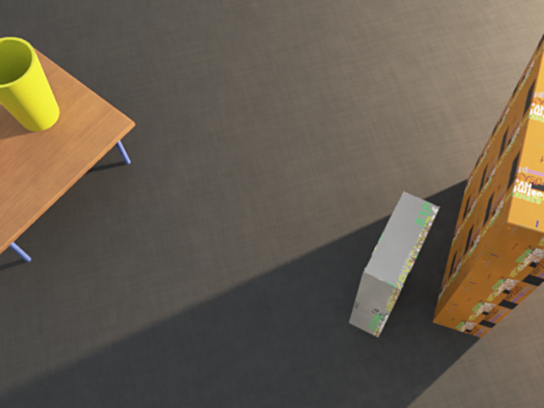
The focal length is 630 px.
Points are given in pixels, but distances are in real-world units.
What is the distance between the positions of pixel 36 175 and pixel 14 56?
13.7 cm

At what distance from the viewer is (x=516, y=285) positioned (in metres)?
0.565

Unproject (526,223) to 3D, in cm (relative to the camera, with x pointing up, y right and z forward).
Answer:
(-1.5, 19.1, 47.1)

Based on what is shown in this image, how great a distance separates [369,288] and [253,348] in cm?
19.1

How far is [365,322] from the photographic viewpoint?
0.706m

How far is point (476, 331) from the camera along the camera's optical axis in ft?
2.338

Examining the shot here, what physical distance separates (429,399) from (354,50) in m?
0.490

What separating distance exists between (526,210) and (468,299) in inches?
7.22

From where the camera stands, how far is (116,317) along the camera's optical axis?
2.470 feet

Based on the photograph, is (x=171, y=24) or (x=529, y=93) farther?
(x=171, y=24)

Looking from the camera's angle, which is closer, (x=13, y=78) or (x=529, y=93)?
(x=529, y=93)

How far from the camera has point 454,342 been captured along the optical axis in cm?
72.5

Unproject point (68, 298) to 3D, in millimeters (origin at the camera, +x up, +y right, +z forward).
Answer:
(-115, -248, 765)

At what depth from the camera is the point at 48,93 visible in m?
0.729

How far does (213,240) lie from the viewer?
79.1 cm

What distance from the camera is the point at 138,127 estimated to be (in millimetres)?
867

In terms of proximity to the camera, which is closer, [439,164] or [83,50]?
[439,164]
